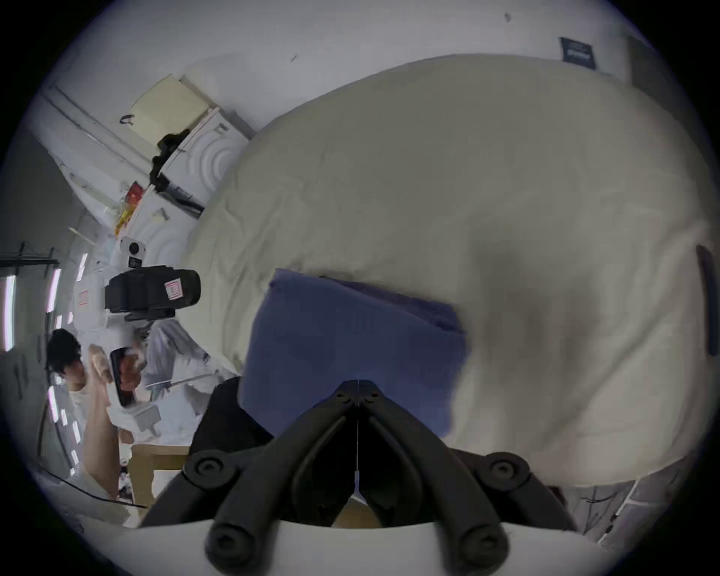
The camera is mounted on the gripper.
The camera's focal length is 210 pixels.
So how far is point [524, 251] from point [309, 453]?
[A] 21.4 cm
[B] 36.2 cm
[A]
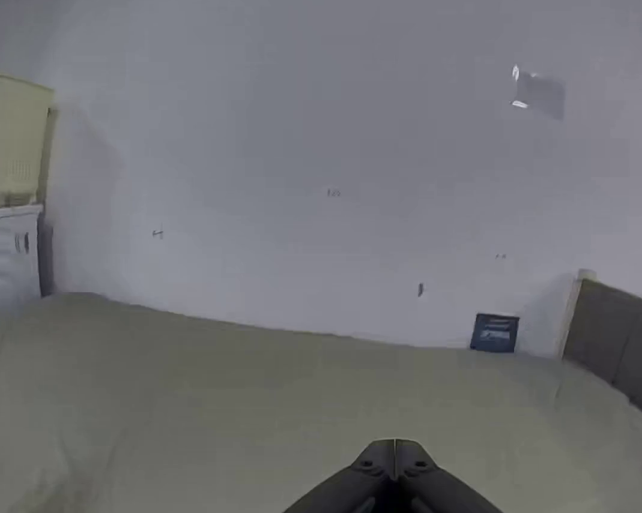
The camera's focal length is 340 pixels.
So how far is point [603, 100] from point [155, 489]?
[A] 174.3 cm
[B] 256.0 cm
[A]
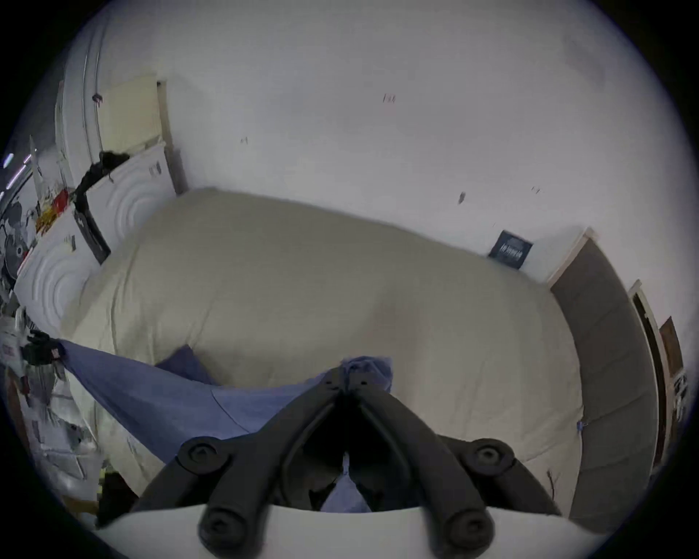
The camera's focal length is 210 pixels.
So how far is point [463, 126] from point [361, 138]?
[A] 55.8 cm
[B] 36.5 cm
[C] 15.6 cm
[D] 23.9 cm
[B]
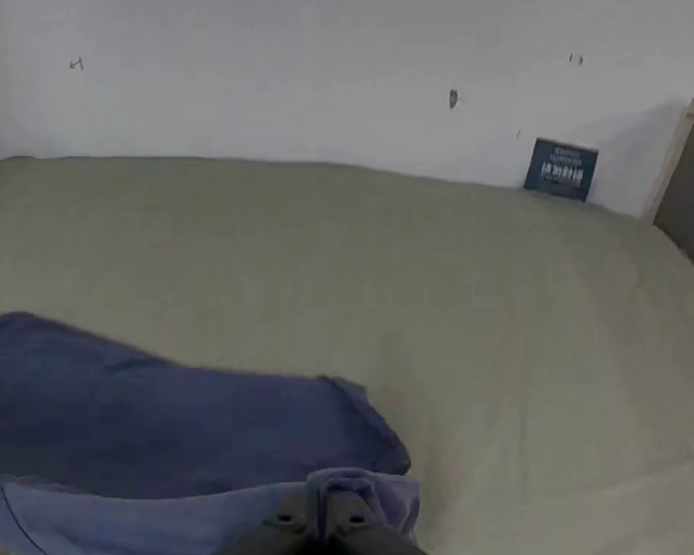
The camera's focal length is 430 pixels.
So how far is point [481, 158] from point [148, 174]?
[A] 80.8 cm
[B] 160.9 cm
[A]
